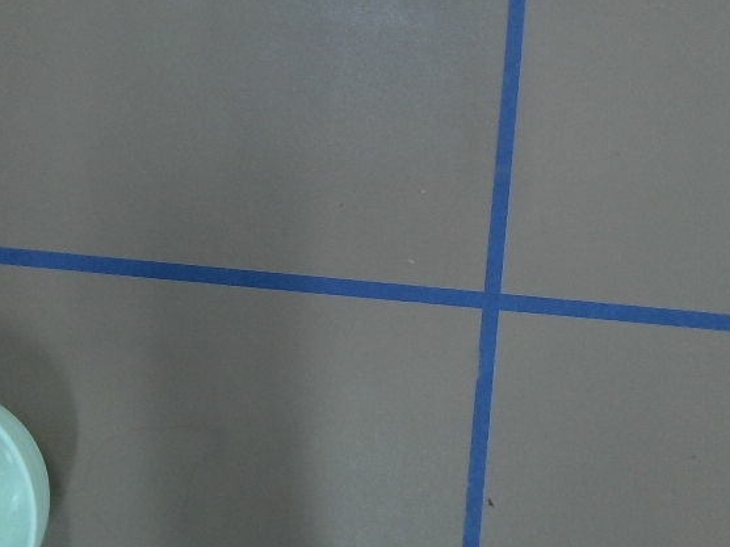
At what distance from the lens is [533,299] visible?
14.34 inches

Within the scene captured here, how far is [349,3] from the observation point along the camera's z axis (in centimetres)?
36.0

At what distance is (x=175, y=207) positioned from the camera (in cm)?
35.8

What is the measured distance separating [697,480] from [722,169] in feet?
0.62

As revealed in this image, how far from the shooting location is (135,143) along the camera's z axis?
357 mm

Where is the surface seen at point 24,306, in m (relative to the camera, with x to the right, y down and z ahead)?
(-0.202, 0.019, 0.356)

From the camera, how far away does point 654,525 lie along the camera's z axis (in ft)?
1.21

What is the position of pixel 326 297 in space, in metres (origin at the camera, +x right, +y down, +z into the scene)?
(-0.023, 0.014, 0.361)

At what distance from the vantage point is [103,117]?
35.6 cm

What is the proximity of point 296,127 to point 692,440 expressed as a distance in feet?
0.99

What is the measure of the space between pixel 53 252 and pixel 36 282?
21 millimetres

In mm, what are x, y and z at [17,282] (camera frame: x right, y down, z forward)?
(-206, 5, 355)

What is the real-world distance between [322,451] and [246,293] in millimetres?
105

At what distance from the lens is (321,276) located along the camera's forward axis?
36.1cm

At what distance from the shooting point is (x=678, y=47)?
36.5 cm

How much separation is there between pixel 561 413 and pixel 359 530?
0.14m

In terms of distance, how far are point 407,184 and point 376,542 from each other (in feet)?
0.70

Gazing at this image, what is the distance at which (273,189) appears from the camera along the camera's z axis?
359 millimetres
